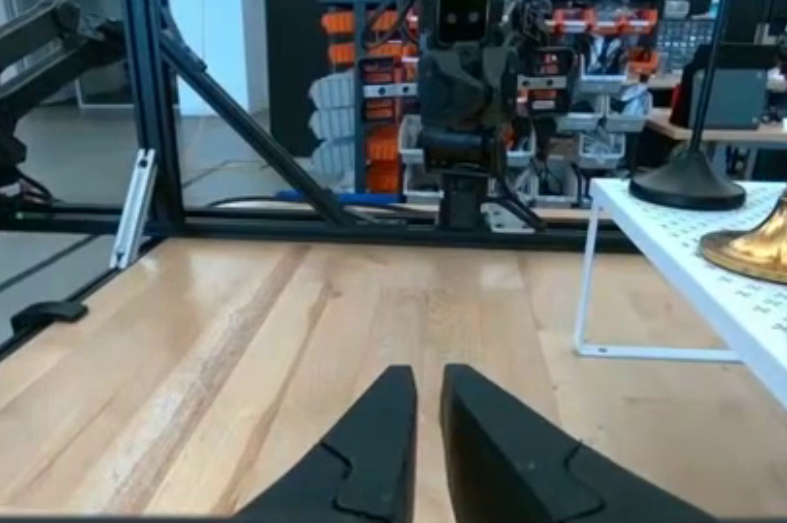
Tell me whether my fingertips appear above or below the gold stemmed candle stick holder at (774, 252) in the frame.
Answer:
Below
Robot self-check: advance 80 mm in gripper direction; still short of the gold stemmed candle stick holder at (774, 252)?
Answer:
Yes
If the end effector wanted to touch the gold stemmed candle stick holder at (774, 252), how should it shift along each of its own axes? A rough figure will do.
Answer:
Right: 168 mm, down: 28 mm, forward: 164 mm
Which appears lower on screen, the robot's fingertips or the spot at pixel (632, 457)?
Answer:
The spot at pixel (632, 457)
